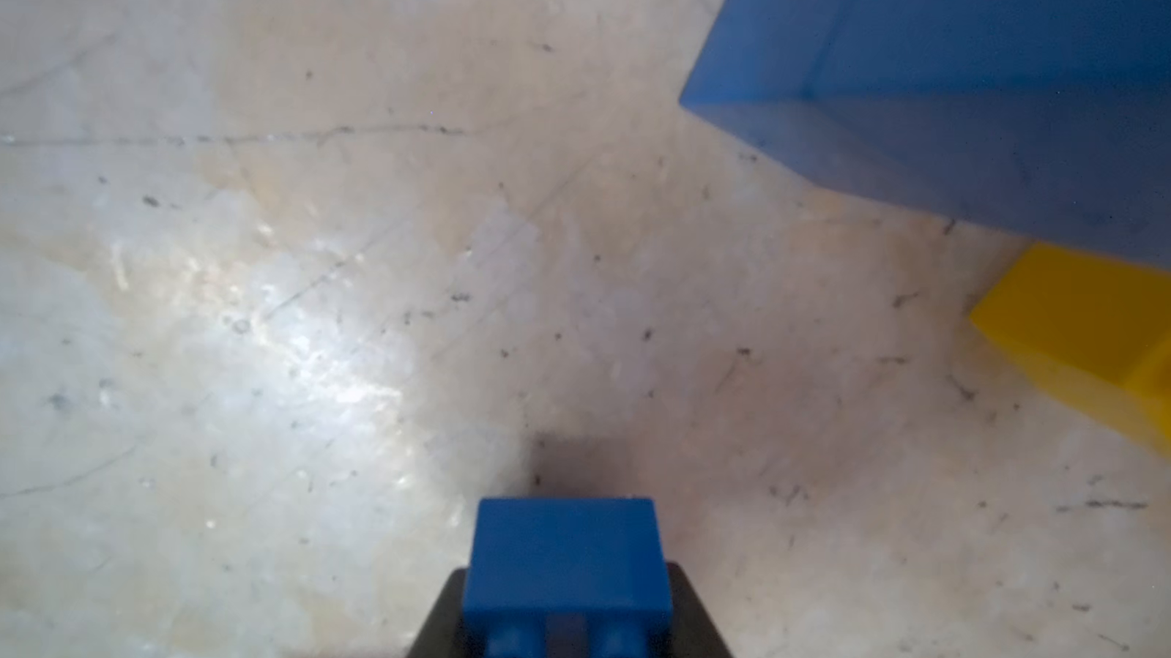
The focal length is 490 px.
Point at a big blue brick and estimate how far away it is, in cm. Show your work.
Location: (567, 602)
Opposite edges: (463, 614), (671, 614)
Apparent span = 671 - 463 = 208 px
True span: about 3.2 cm
Depth = focal length * true span / apparent span = 490 * 3.2 / 208 = 7.5 cm
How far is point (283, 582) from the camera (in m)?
0.108
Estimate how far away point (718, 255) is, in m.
0.093
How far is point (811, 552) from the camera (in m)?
0.122
